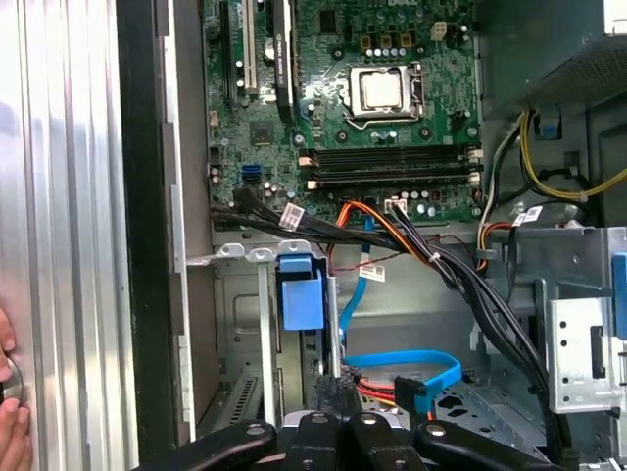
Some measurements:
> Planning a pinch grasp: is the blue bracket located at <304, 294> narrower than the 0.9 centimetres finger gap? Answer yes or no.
No
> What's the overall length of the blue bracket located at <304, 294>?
I'd guess 1.6 inches.
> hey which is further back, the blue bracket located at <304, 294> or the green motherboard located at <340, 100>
The more distant is the green motherboard.
